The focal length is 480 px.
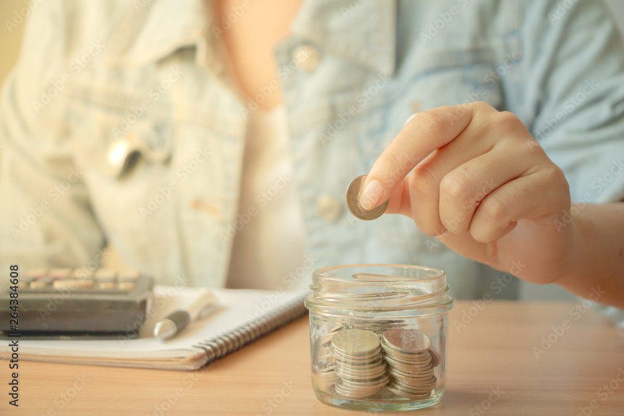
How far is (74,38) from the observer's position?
3.76ft

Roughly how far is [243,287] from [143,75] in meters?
0.54

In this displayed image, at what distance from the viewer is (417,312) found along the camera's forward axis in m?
0.35

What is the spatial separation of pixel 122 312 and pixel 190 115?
66cm

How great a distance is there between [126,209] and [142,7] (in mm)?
483

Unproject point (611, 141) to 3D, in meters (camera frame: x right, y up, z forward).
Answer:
(0.48, 0.11, 0.76)

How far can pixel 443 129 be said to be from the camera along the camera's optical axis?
40cm

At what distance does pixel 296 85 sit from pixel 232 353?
65 centimetres

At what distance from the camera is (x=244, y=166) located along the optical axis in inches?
41.9

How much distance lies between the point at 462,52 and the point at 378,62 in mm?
161

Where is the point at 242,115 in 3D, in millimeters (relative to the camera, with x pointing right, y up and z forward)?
(-149, 199, 1017)

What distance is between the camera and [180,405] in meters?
0.36

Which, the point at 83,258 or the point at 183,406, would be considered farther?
the point at 83,258

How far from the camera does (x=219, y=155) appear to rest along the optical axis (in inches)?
40.7

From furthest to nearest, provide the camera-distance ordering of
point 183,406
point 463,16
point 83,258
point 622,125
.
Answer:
1. point 83,258
2. point 463,16
3. point 622,125
4. point 183,406

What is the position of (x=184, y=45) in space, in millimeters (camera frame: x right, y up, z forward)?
(-283, 359, 1053)

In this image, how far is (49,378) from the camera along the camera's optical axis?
421mm

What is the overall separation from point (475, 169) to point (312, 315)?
180 millimetres

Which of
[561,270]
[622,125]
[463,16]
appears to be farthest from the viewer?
[463,16]

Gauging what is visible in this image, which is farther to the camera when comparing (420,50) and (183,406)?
(420,50)

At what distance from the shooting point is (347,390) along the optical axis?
343mm

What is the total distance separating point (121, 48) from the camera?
3.60 ft
